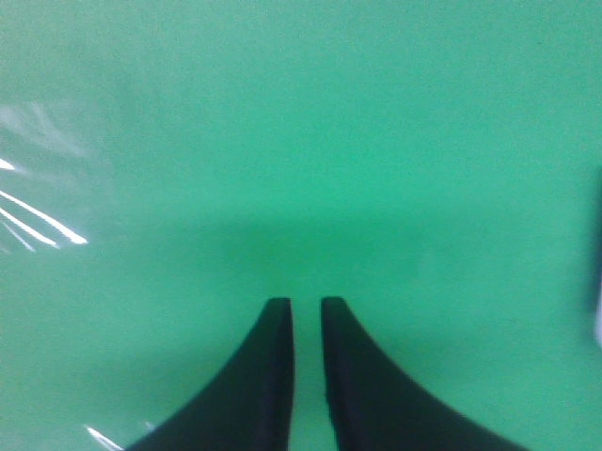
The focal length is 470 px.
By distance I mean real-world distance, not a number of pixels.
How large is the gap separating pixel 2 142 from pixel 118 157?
0.041 m

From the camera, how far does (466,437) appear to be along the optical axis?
0.063 meters

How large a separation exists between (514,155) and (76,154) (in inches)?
7.40

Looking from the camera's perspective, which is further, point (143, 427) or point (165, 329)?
point (165, 329)

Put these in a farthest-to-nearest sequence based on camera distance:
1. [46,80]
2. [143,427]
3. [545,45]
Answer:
1. [545,45]
2. [46,80]
3. [143,427]

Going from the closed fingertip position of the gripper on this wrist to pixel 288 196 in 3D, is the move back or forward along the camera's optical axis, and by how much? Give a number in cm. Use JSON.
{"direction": "forward", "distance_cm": 8.2}

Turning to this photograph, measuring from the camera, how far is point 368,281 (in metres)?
0.213

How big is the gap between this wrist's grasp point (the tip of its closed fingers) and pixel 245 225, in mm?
87

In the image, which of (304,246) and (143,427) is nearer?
(143,427)

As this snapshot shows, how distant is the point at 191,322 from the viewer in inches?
7.91

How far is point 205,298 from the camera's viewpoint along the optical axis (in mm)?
203

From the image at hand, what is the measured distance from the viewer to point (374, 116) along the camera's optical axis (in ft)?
0.671

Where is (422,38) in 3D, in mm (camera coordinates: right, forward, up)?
(52, 203, 73)

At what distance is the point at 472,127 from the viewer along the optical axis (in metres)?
0.216

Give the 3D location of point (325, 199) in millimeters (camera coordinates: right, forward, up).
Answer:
(11, 206, 4)

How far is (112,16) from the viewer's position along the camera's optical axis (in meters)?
0.171

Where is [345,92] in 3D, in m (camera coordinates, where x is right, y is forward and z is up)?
(0.019, 0.199, 0.049)

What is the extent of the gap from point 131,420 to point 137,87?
0.142 m

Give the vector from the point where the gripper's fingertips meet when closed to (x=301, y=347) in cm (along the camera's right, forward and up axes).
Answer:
(0.0, 9.3, -3.1)

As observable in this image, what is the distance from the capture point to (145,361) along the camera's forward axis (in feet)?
0.666

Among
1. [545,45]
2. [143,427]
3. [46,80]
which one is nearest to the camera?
[143,427]

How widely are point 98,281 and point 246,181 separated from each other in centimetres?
7.2

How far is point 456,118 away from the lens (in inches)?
8.42

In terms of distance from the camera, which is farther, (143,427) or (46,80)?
(46,80)

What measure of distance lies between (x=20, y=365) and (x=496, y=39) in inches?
9.60

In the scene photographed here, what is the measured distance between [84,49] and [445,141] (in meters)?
0.153

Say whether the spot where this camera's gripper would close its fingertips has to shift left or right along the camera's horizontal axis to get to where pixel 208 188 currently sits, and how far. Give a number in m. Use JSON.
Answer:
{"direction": "left", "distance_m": 0.038}
